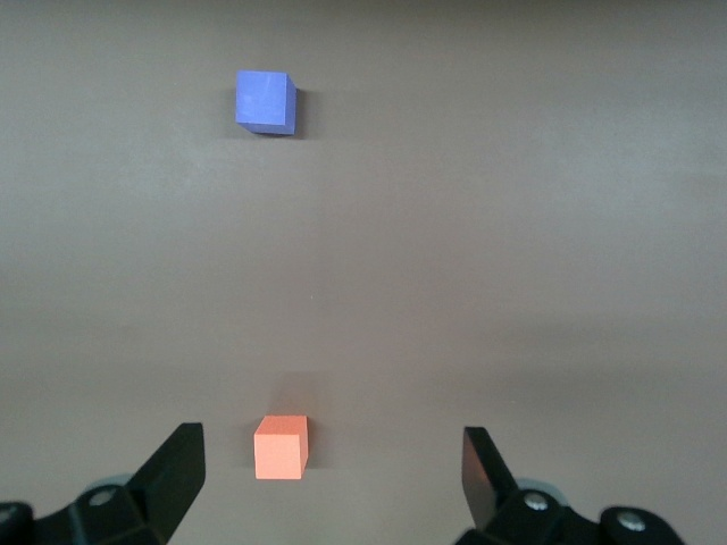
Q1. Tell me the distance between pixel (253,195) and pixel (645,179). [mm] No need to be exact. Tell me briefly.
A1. Around 522 millimetres.

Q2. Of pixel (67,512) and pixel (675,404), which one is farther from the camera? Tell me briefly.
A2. Looks like pixel (675,404).

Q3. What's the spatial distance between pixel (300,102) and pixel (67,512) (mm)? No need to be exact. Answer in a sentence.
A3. The distance is about 549 millimetres.

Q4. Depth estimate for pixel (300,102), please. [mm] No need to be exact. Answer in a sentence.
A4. That's 574 millimetres.

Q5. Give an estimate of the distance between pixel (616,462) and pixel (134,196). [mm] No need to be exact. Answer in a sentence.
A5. The distance is about 775 millimetres.

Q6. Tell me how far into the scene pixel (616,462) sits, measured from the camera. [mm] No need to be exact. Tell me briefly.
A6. 629 millimetres or so.

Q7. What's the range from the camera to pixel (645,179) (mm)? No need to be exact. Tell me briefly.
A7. Approximately 577 millimetres.

